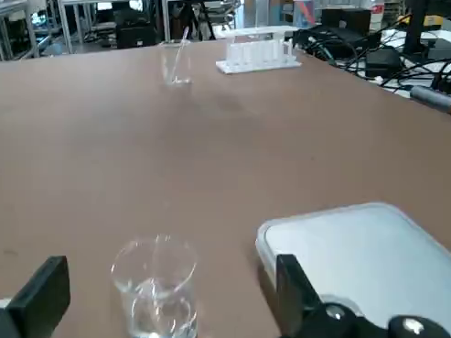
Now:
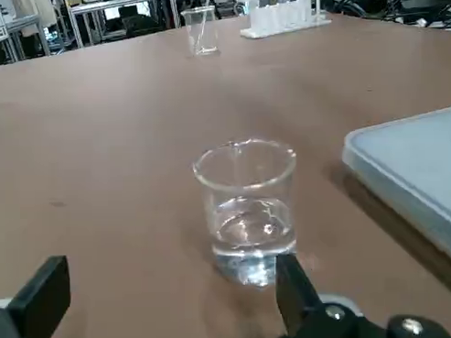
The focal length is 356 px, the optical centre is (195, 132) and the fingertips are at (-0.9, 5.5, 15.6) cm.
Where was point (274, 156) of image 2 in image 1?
[181, 261]
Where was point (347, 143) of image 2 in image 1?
[260, 234]
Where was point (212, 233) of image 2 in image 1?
[128, 314]
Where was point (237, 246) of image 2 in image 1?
[148, 329]
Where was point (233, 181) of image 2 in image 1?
[149, 274]
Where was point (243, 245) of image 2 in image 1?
[152, 332]
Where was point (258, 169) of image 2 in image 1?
[168, 271]
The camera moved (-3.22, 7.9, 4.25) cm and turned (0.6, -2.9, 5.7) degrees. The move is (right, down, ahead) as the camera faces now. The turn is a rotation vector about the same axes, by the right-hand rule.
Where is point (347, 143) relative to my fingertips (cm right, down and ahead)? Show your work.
Same point in image 1: (260, 234)
Lens distortion: small
Without the rotation = (260, 234) rotated by (-0.6, 2.9, -5.7) degrees = (289, 231)
Shift in y = 231 − 143 = 88 px
Pixels from centre = 231 − 132 = 99 px
Depth = (focal length × move down − pixels from centre × move ahead) / shift = (356 × 7.9 − 99 × 4.25) / 88 = (2812.4 − 420.75) / 88 = 2391.65 / 88 = 27.2 cm
Right of the camera = (x − centre x) × depth / focal length = (347 − 195) × 27.2 / 356 = 11.6 cm
Down from the camera = (y − centre y) × depth / focal length = (143 − 132) × 27.2 / 356 = 0.8 cm
Offset = (right, down, depth) − fingertips = (11.6, 0.8, 27.2) − (-0.9, 5.5, 15.6) = (12.5, -4.7, 11.6) cm
Between the fingers? no
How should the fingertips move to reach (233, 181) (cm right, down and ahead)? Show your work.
Same point in image 1: (149, 274)
Lens distortion: small
Without the rotation = (149, 274) rotated by (-0.6, 2.9, -5.7) degrees = (182, 281)
Shift in y = 281 − 181 = 100 px
Pixels from centre = 281 − 132 = 149 px
Depth = (focal length × move down − pixels from centre × move ahead) / shift = (356 × 7.9 − 149 × 4.25) / 100 = (2812.4 − 633.25) / 100 = 2179.15 / 100 = 21.8 cm
Right of the camera = (x − centre x) × depth / focal length = (233 − 195) × 21.8 / 356 = 2.3 cm
Down from the camera = (y − centre y) × depth / focal length = (181 − 132) × 21.8 / 356 = 3.0 cm
Offset = (right, down, depth) − fingertips = (2.3, 3.0, 21.8) − (-0.9, 5.5, 15.6) = (3.2, -2.5, 6.2) cm
Between the fingers? no
